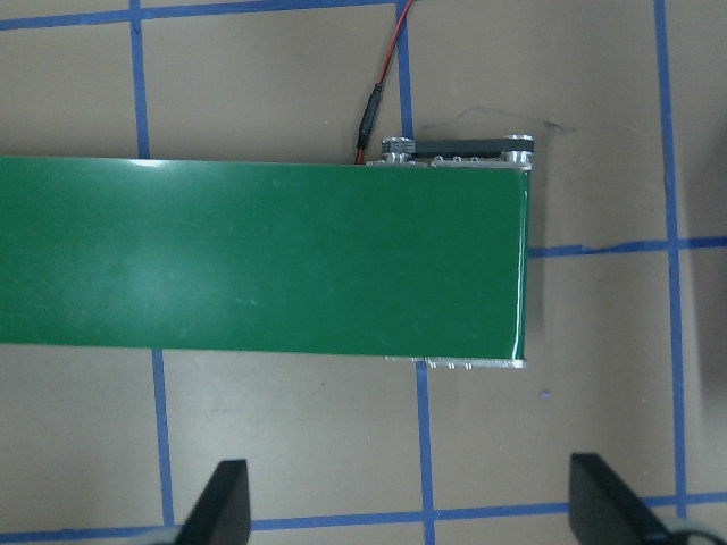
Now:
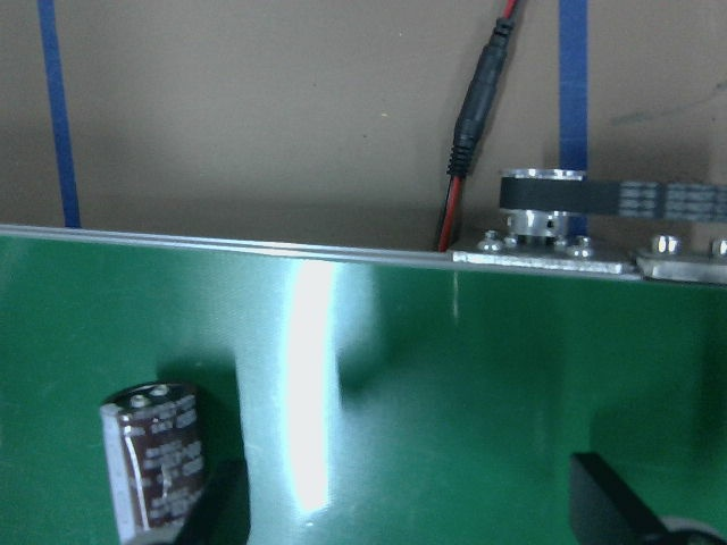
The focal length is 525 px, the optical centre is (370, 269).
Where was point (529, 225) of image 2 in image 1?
[393, 158]
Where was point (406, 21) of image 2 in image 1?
[335, 82]
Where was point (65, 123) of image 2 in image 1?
[145, 120]
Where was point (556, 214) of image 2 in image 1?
[403, 154]
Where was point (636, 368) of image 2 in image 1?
[432, 200]
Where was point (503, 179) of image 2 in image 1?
[383, 143]
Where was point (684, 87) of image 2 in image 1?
[447, 115]
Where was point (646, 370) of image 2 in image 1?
[435, 200]
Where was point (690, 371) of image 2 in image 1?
[448, 200]
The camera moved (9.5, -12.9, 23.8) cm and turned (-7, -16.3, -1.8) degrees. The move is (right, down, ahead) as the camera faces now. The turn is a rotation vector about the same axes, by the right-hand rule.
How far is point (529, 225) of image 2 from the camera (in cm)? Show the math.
In image 1: (393, 158)
Lens distortion: small
Without the rotation = (393, 158) rotated by (7, 16.3, 1.8) degrees = (558, 83)
Disparity in y = 83 − 225 = -142 px
Pixels from centre = 83 − 269 = -186 px
Depth = (focal length × move down − pixels from centre × move ahead) / disparity = (525 × (-12.9) − (-186) × 23.8) / (-142) = (-6772.5 − (-4426.8)) / (-142) = -2345.7 / (-142) = 16.5 cm
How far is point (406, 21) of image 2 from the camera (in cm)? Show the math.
In image 1: (335, 82)
Lens distortion: small
Without the rotation = (335, 82) rotated by (7, 16.3, 1.8) degrees = (496, 1)
Disparity in x = 496 − 406 = 90 px
Pixels from centre = 496 − 370 = 126 px
Depth = (focal length × move right − pixels from centre × move ahead) / disparity = (525 × 9.5 − 126 × 23.8) / 90 = (4987.5 − 2998.8) / 90 = 1988.7 / 90 = 22.1 cm
